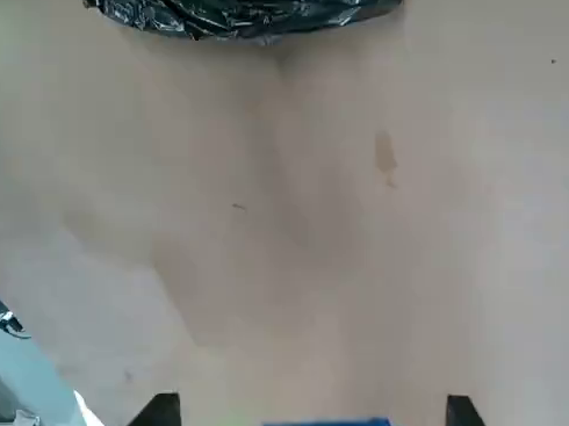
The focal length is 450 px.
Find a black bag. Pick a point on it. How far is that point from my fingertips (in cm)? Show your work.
Where the fingertips would meet: at (316, 402), depth: about 15.6 cm
Black bag: at (225, 5), depth: about 44.6 cm
Forward = object depth - fingertip depth = 44.6 - 15.6 = 29.0 cm
Right of the fingertips: about -10.5 cm
Down from the fingertips: about -30.1 cm
Straight-line distance = sqrt(forward^2 + right^2 + down^2) = sqrt(29.0^2 + (-10.5)^2 + (-30.1)^2) = 43.1 cm
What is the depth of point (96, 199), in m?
0.63
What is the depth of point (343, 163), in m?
0.54
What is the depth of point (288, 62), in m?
0.49
